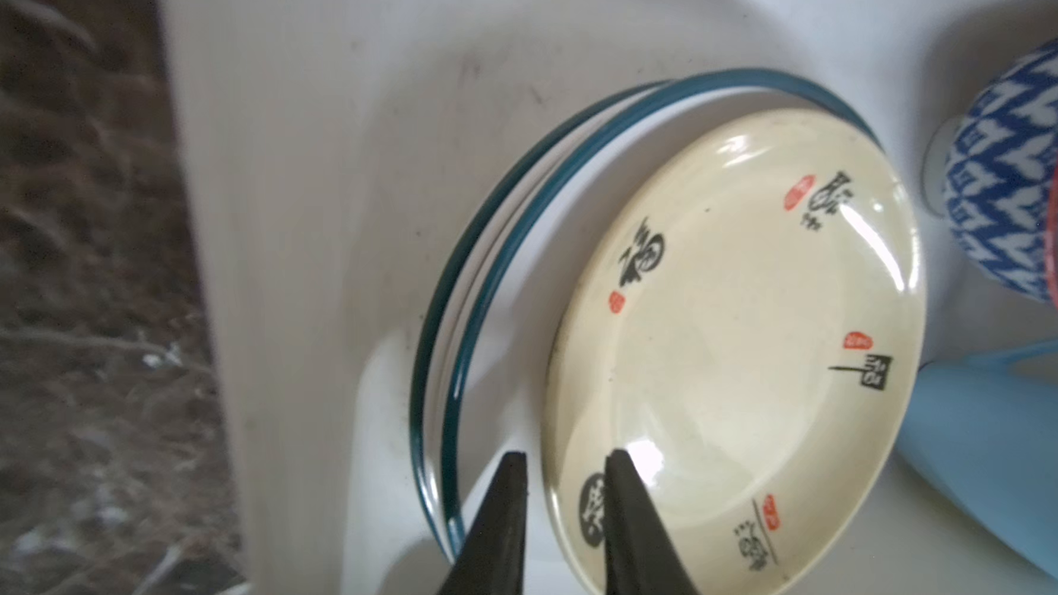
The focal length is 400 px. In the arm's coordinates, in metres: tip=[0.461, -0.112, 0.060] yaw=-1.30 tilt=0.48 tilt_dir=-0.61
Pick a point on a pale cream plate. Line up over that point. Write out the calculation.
Pale cream plate: at (734, 360)
Where the gripper would land: (553, 463)
Error right in the picture ≈ 0.072 m
Error up in the picture ≈ 0.006 m
Picture right, in the arm's axes = (cos(yaw), sin(yaw)) = (cos(-1.30), sin(-1.30)) = (0.267, -0.964)
Picture up, in the arm's axes = (-sin(yaw), cos(yaw)) = (0.964, 0.267)
Move = error right × picture right + error up × picture up = 0.072 × (0.267, -0.964) + 0.006 × (0.964, 0.267) = (0.025, -0.068) m
New position = tip + move = (0.461, -0.112) + (0.025, -0.068) = (0.486, -0.180) m
Length of the move = √(0.025² + (-0.068)²) = 0.072 m
Already lined up (within 0.02 m)? 0.072 ≥ 0.02, so no
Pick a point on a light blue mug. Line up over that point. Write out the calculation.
Light blue mug: at (1027, 449)
Where the gripper would land: (553, 463)
Error right in the picture ≈ 0.227 m
Error up in the picture ≈ -0.050 m (measured in the arm's xy plane; from this camera angle, the point appears above the landing spot)
Picture right, in the arm's axes = (cos(yaw), sin(yaw)) = (cos(-1.30), sin(-1.30)) = (0.267, -0.964)
Picture up, in the arm's axes = (-sin(yaw), cos(yaw)) = (0.964, 0.267)
Move = error right × picture right + error up × picture up = 0.227 × (0.267, -0.964) + (-0.050) × (0.964, 0.267) = (0.012, -0.232) m
New position = tip + move = (0.461, -0.112) + (0.012, -0.232) = (0.473, -0.344) m
Length of the move = √(0.012² + (-0.232)²) = 0.232 m
Already lined up (within 0.02 m)? 0.232 ≥ 0.02, so no
